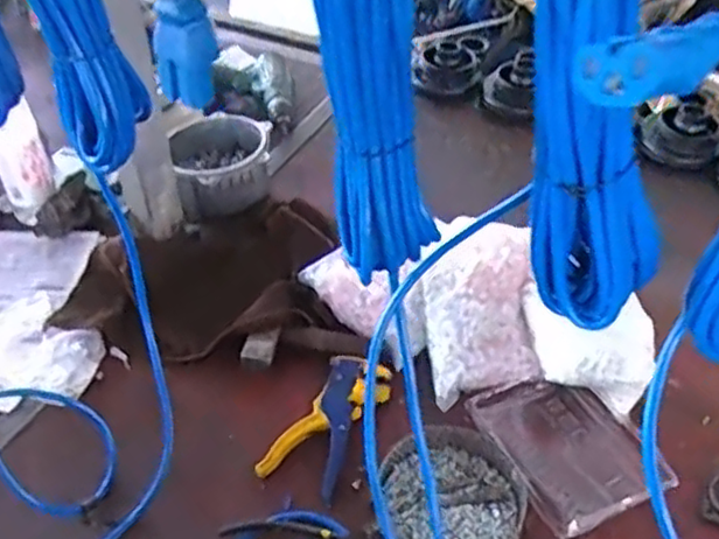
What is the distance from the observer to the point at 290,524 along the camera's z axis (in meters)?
0.72

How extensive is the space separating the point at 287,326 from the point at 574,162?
0.53 m

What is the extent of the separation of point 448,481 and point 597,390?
186 millimetres

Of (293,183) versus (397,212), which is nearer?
(397,212)

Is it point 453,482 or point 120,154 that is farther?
point 453,482

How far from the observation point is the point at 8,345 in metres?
0.88

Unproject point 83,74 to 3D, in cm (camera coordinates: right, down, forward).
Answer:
(-19.0, -13.5, 53.4)

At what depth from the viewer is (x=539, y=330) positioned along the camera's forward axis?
0.86 metres

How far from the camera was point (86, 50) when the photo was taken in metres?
0.53

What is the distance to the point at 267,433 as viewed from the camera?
0.82 meters

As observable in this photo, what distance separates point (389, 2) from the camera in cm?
39.7

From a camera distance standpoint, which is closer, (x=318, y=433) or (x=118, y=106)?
(x=118, y=106)

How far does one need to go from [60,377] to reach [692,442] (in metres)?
0.68

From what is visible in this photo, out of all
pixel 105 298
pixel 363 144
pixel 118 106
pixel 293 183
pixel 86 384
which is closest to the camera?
pixel 363 144

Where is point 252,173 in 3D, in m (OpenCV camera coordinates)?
(-0.149, -0.134, 1.084)

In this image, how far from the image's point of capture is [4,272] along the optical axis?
3.188ft

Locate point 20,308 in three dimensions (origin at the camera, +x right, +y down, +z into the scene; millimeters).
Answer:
(-409, 47, 930)

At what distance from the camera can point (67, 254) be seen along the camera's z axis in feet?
3.23

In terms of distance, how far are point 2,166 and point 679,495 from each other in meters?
0.84

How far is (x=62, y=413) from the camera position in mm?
835

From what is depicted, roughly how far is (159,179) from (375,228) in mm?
504

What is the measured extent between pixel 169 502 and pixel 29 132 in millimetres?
490

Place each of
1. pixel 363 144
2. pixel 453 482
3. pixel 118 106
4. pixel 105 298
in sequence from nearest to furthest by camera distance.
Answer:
pixel 363 144
pixel 118 106
pixel 453 482
pixel 105 298
